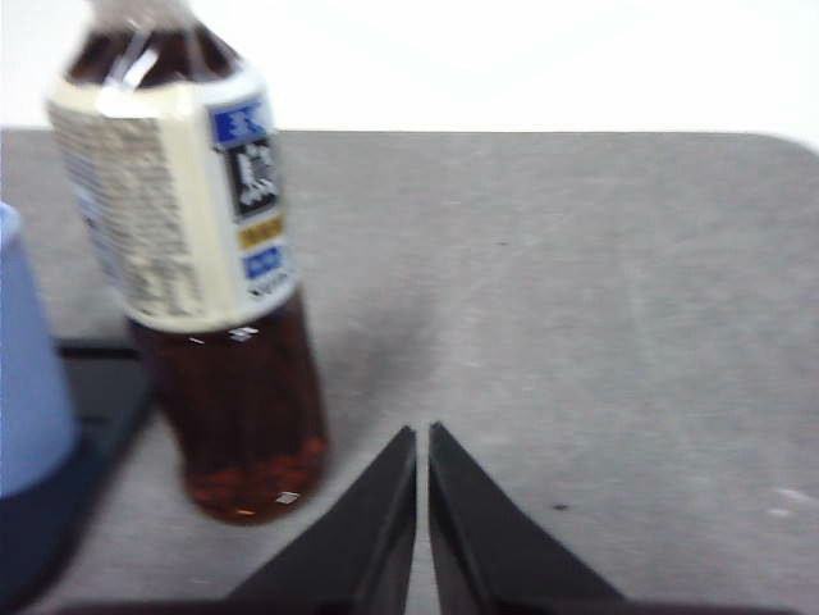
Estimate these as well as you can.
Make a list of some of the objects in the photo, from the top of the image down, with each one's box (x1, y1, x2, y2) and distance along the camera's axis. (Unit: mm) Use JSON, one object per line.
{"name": "brown bottle", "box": [49, 0, 326, 521], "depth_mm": 159}
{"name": "blue cup", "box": [0, 204, 78, 498], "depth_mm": 242}
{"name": "black tray", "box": [0, 341, 151, 612], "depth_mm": 233}

